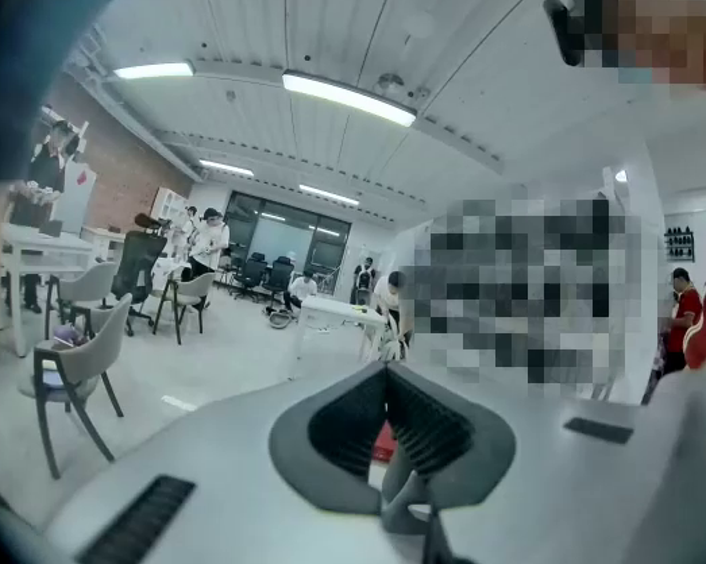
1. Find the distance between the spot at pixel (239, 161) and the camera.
359.7 centimeters
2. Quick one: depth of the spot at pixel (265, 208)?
475.5 centimeters
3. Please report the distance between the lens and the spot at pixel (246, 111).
212.6 centimeters
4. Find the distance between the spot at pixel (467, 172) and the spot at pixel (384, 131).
130.4 centimeters
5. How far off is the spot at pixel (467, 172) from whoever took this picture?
232.1 centimeters
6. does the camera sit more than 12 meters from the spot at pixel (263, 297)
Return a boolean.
false
